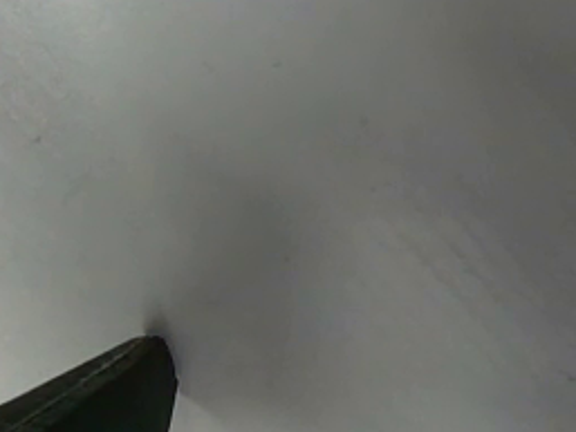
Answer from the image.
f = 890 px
Between the surface at (440, 341) and the surface at (429, 289), what's the distance? Roughly is fine.
=> about 1 cm
Give the depth of the surface at (205, 92) relative to the camera. Roughly is fine.
=> about 12 cm
I want to know how far the surface at (137, 381) is from the surface at (339, 350). Roughly is fine.
=> about 3 cm
How far back from the lens is the surface at (440, 341)? Roughly is fine.
=> about 14 cm
So which is further, the surface at (406, 79) or the surface at (339, 350)?
=> the surface at (339, 350)
